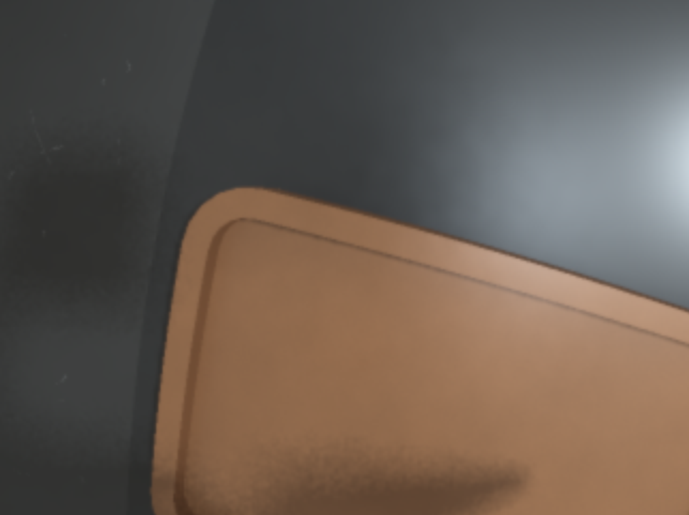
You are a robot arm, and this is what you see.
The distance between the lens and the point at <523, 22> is 14.2 cm.
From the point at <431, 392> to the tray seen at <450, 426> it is 1.1 cm.
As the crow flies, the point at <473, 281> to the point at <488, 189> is 2.3 cm.
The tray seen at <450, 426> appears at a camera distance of 15.4 cm.
